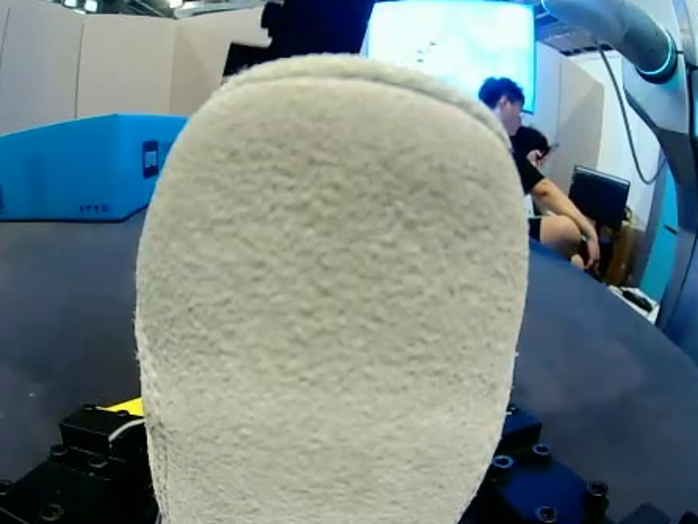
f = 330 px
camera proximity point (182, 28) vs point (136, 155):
point (136, 155)
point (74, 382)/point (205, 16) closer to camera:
point (74, 382)
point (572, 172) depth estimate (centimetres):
217.1
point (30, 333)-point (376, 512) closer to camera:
point (376, 512)
